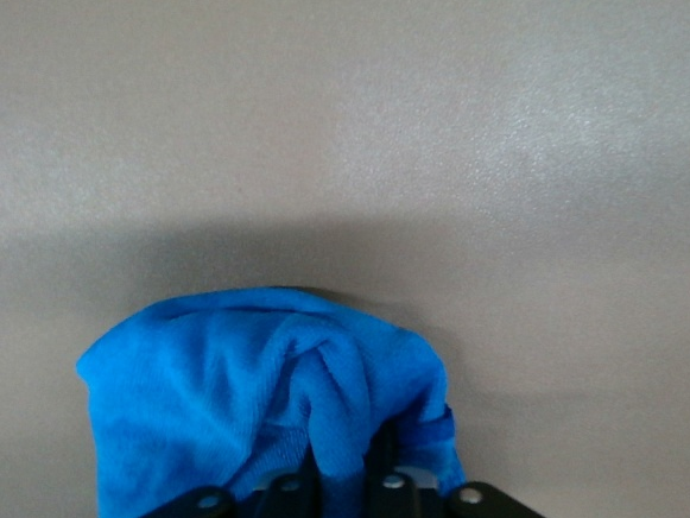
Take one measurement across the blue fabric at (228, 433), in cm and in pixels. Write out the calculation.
Real size ≈ 10.4 cm
Edges: (96, 452), (444, 403)
Size in the image = √((444 - 96)² + (452 - 403)²) = 351 px
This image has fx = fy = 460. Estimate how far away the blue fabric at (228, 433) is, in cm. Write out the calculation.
Distance from the camera = focal length × real size / size in the image = 460 × 10.4 / 351 = 13.6 cm
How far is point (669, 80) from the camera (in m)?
0.135
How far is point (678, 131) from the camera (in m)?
0.138
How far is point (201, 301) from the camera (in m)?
0.140
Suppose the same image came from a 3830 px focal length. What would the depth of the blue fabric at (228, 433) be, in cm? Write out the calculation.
Distance from the camera = focal length × real size / size in the image = 3830 × 10.4 / 351 = 113.5 cm
